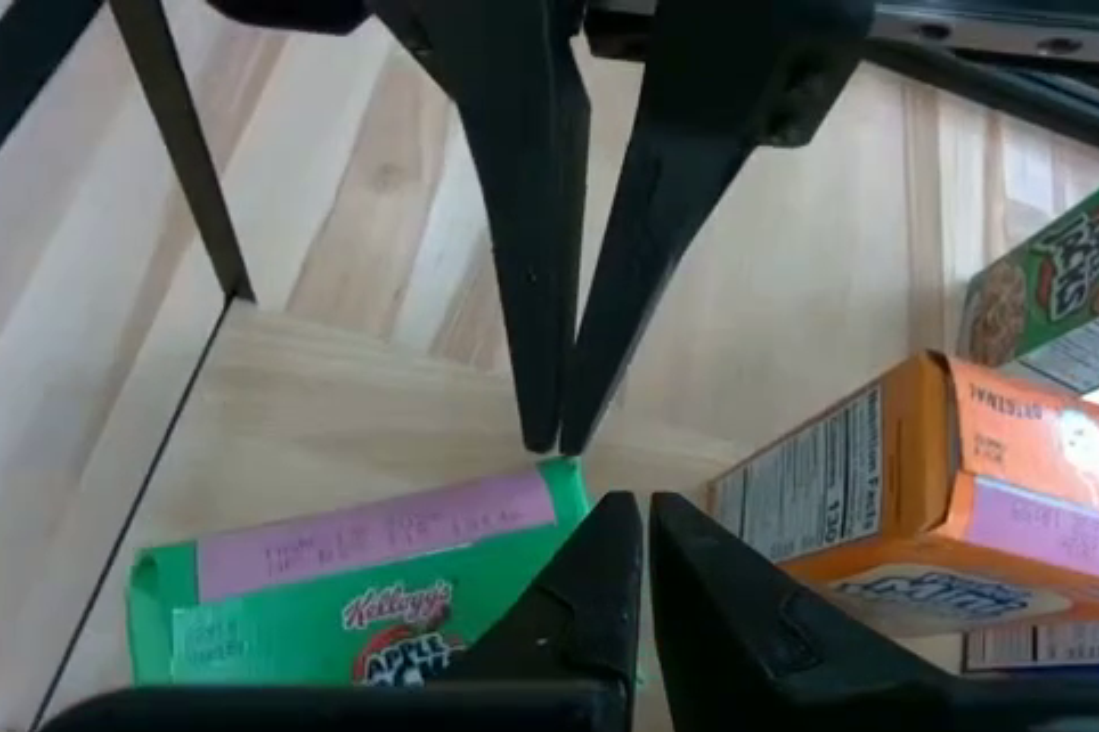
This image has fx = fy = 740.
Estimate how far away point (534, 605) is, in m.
0.071
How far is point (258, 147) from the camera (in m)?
0.320
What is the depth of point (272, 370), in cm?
24.1
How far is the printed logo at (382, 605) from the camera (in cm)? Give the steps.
Actual span ≈ 1.6 cm
Edge pixels: (343, 609), (450, 599)
Apparent span = √((450 − 343)² + (609 − 599)²) = 107 px
Depth = focal length × actual span ÷ apparent span = 740 × 1.6 ÷ 107 = 11.1 cm
